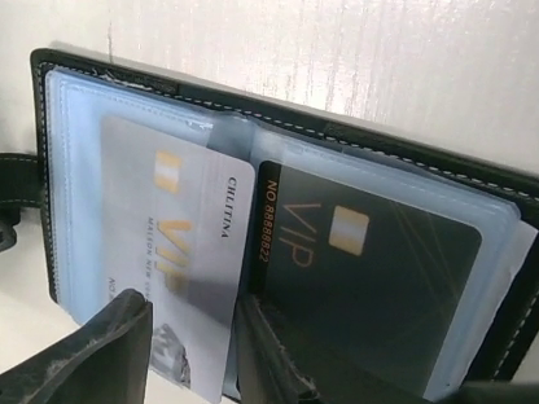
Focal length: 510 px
Q: Cropping away the half of the image without the grey credit card at 172,228, which half would be kept, left or right?
A: Left.
Q: Does nudging the grey credit card at 172,228 toward the right edge of the picture mean closing in on the dark credit card at 367,280 sideways?
A: Yes.
Q: Looking through the wrist camera, on which side of the gripper would you find the dark credit card at 367,280: left or right?
A: Right.
